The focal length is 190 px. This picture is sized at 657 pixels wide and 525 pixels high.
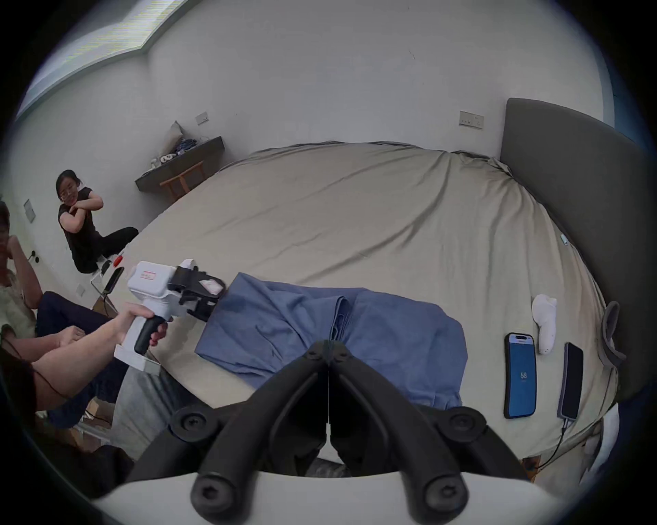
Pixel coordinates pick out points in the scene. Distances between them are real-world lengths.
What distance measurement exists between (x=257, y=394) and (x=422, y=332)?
21.4 centimetres

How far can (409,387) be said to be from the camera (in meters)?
0.174

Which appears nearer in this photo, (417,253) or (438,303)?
(438,303)

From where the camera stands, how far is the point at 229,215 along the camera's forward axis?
0.627m

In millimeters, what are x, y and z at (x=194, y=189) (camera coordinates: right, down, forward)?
(-856, -472, 1003)

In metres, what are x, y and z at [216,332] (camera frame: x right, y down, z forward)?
(-0.193, 0.119, 0.288)

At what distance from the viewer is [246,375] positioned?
0.245 metres

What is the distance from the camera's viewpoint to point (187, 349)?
280mm

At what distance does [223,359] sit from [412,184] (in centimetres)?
75.0

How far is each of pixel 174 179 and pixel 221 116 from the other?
70.8cm

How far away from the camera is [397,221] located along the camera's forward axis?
0.476m

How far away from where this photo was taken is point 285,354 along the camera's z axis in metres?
0.257

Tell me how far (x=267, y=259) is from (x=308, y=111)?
4.155ft

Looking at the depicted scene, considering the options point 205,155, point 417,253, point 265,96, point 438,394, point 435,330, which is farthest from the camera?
point 205,155

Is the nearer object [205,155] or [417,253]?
[417,253]

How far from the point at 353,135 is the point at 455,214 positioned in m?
1.042

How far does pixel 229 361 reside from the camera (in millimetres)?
251

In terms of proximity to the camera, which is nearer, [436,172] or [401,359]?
[401,359]

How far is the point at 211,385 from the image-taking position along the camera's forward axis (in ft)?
0.765

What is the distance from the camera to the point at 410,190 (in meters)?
0.597

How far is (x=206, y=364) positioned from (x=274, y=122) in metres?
1.604

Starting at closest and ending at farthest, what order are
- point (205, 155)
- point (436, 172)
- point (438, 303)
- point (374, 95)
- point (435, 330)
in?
point (435, 330)
point (438, 303)
point (436, 172)
point (374, 95)
point (205, 155)

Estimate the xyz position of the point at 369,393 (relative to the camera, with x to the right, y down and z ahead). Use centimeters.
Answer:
(1.5, 4.8, 6.1)
